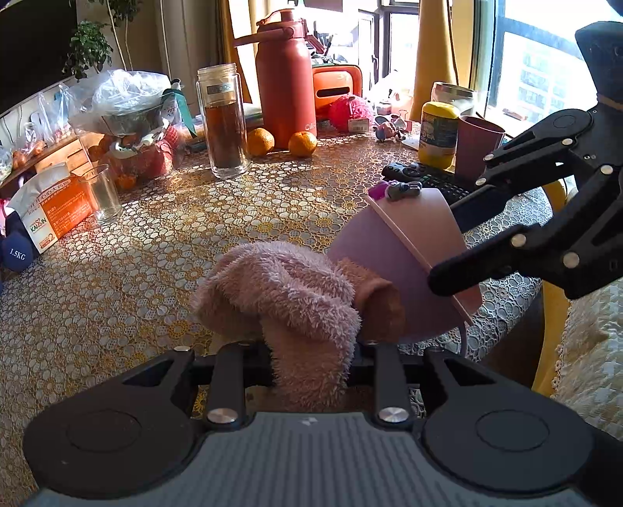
farther target (the maroon cup at (477,148), the pink cup at (409,242)): the maroon cup
the red jug at (286,78) distance from viewpoint: 43.4 cm
deeper of the yellow-lidded jar at (438,133) and the pink fluffy cloth at (284,289): the yellow-lidded jar
closer to viewer the spot at (291,157) vs the remote at (428,179): the remote at (428,179)
the spot at (432,85) depth value: 81.5 cm
